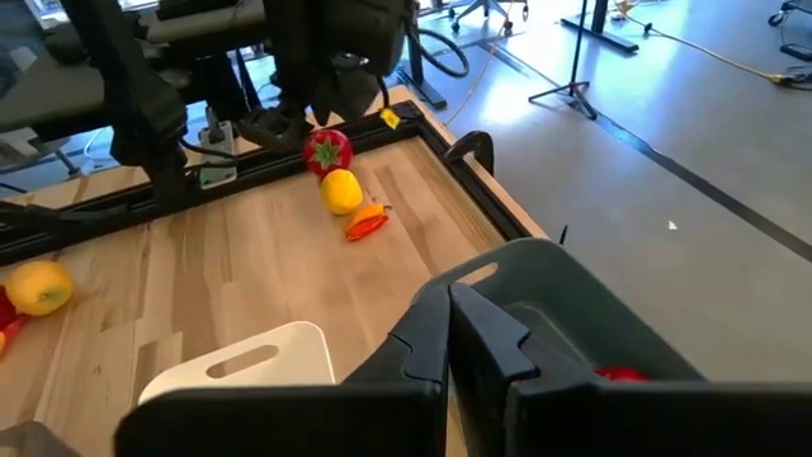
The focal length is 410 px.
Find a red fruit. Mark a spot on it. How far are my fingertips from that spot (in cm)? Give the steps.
Where the fingertips would meet: pixel (453, 299), depth ≈ 10.9 cm
Red fruit: pixel (327, 147), depth ≈ 55.8 cm
Ahead = object depth - fingertip depth = 55.8 - 10.9 = 44.9 cm
Right of the fingertips ≈ -12.6 cm
Down from the fingertips ≈ -12.9 cm
Total distance = √(ahead² + right² + down²) = √(44.9² + (-12.6)² + (-12.9)²) = 48.4 cm
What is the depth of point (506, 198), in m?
0.504
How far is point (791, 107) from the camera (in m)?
2.149
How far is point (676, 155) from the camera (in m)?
1.960
